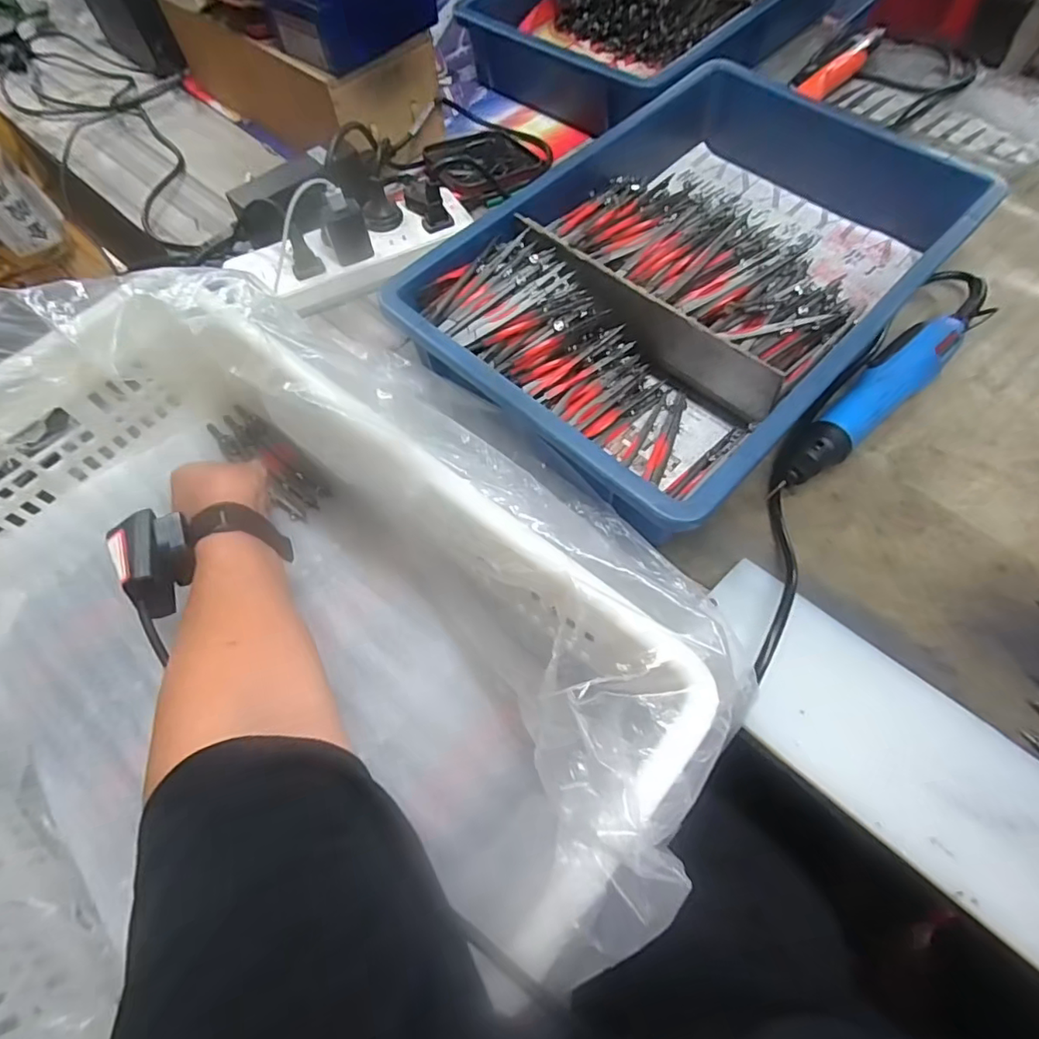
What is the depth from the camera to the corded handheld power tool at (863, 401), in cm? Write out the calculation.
Edges: (785, 483), (958, 318)
Real size parallel to the image plane ≈ 18.2 cm
Size in the image = sqrt((958 - 785)^2 + (483 - 318)^2) = 239 px
Focal length ≈ 550 px
Depth = focal length * real size / size in the image = 550 * 18.2 / 239 = 41.9 cm
